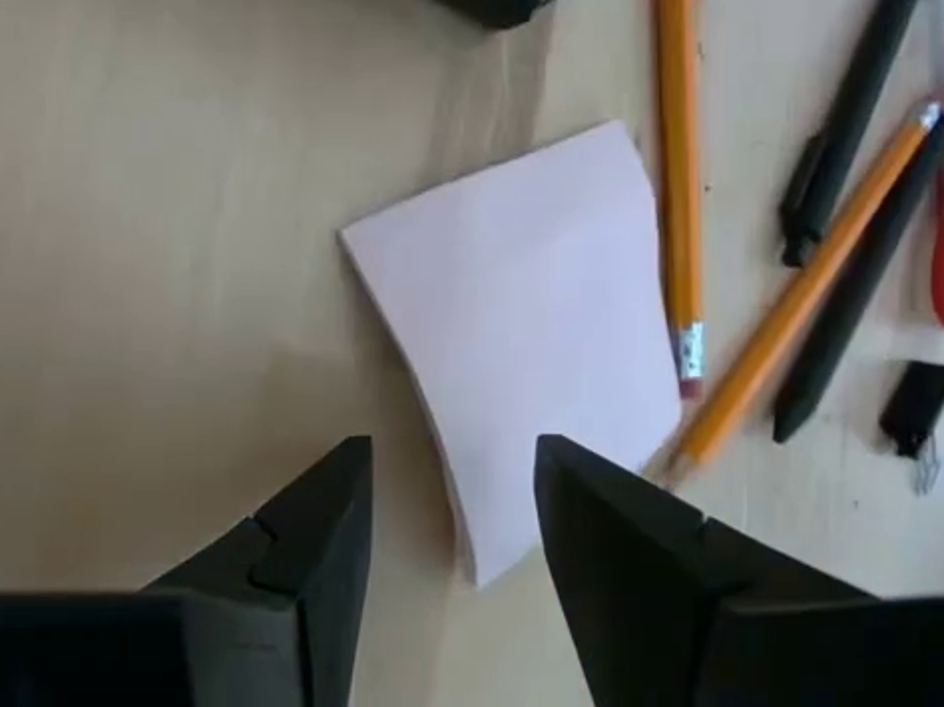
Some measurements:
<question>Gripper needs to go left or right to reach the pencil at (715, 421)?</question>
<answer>right</answer>
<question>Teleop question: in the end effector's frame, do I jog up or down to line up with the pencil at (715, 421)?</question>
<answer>down</answer>
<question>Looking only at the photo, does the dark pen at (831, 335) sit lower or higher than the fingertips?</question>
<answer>higher</answer>
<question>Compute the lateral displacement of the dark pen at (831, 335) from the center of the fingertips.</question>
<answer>0.128 metres to the right</answer>
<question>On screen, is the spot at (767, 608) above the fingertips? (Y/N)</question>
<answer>N</answer>
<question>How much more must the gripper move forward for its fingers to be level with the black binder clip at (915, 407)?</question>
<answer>about 0.126 metres</answer>
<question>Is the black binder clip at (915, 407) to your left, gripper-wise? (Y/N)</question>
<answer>N</answer>
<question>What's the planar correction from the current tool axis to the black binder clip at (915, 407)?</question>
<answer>0.191 metres to the right and 0.050 metres down</answer>
